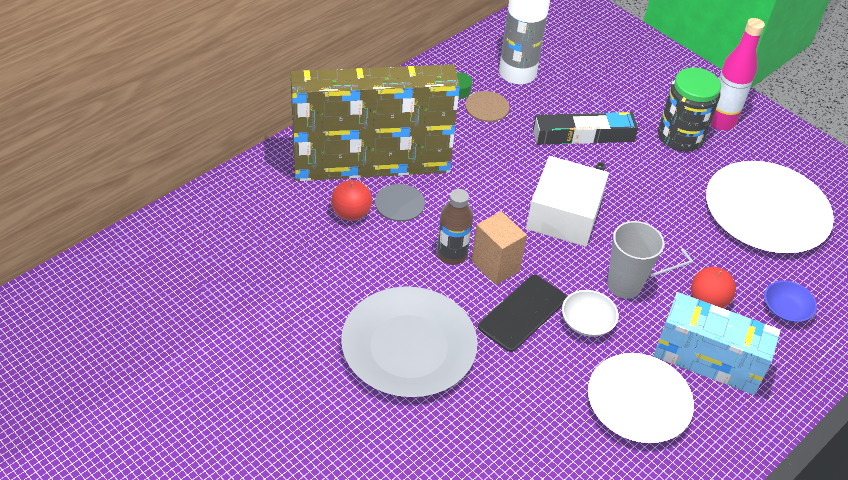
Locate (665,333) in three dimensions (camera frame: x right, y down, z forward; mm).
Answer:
(371, 144, 1648)

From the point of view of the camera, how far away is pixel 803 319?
5.702 ft

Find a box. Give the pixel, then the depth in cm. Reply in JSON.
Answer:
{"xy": [717, 343], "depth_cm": 161.5}

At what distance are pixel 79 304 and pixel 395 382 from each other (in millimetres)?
518

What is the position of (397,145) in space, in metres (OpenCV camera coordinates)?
(-0.046, -0.165, 1.872)

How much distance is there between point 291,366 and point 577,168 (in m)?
0.61

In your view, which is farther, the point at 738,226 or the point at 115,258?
the point at 738,226

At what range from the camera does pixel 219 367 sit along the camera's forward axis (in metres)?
1.63

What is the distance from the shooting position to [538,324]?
1.72 meters

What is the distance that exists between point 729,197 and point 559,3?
0.62 meters

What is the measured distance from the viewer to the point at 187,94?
1.75m

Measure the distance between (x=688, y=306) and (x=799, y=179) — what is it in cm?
47.0

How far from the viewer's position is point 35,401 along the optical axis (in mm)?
1573

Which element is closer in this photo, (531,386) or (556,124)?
(531,386)

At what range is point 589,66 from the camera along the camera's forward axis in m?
2.17

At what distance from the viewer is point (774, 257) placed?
1.85 metres

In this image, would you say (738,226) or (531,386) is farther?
(738,226)

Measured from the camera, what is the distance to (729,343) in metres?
1.61
